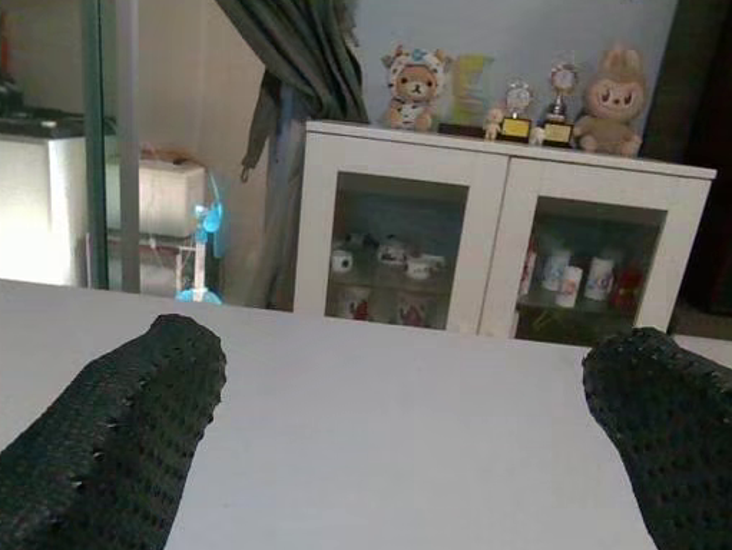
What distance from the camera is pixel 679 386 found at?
83 mm

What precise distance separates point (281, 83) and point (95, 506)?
1.368 metres

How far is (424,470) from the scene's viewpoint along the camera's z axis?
363 mm

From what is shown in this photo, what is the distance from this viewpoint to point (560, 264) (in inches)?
42.17

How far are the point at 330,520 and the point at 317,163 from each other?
78.8 cm

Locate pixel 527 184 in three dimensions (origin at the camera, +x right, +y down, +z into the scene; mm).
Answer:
(276, -155, 1010)

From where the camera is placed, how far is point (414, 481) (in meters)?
0.351

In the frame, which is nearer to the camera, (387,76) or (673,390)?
(673,390)

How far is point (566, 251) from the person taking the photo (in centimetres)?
106.1

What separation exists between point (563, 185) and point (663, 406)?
0.981 metres

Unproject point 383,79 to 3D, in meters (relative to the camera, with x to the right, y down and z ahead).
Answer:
(0.035, -0.418, 1.270)

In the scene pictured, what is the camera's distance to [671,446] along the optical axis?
8.3 cm

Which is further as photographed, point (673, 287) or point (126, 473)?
point (673, 287)

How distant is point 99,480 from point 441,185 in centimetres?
98.9

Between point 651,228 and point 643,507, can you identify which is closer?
point 643,507

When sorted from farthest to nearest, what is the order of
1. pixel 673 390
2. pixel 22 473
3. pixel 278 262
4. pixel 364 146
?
pixel 278 262
pixel 364 146
pixel 673 390
pixel 22 473

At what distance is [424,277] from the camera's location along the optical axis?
1076mm

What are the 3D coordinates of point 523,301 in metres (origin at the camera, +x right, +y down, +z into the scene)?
(0.290, 0.050, 1.083)

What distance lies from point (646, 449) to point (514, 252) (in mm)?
980

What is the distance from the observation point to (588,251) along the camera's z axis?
106.1 centimetres

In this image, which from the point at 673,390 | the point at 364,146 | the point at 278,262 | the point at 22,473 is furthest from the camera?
the point at 278,262

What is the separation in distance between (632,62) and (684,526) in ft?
4.215

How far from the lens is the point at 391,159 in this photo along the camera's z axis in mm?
1014
